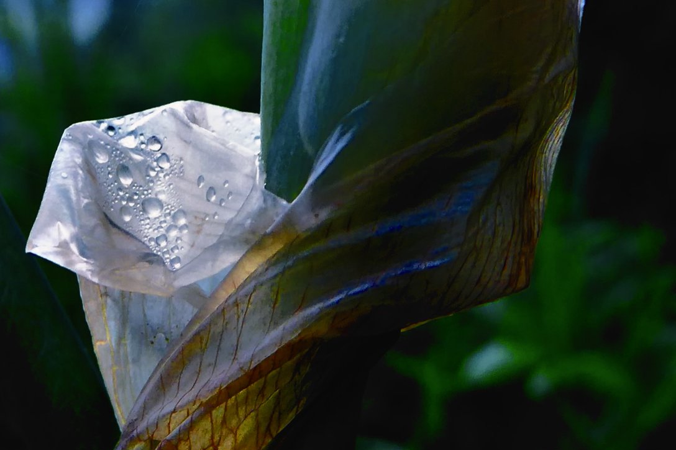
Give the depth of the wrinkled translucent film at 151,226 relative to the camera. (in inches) 5
